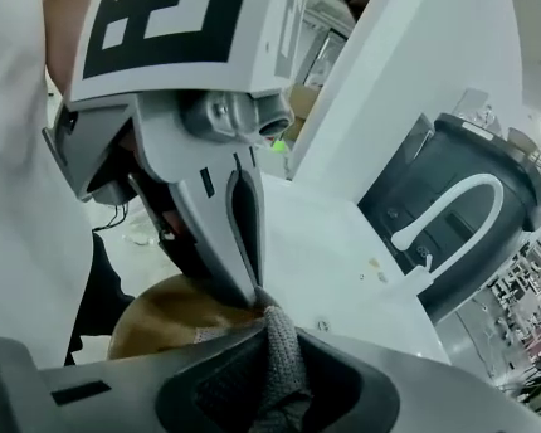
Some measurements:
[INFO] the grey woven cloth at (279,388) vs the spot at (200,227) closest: the grey woven cloth at (279,388)
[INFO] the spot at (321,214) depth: 0.656 meters
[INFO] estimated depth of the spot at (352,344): 0.060 meters
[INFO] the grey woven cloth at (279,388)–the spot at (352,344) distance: 0.032 meters
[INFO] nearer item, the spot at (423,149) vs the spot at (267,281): the spot at (267,281)
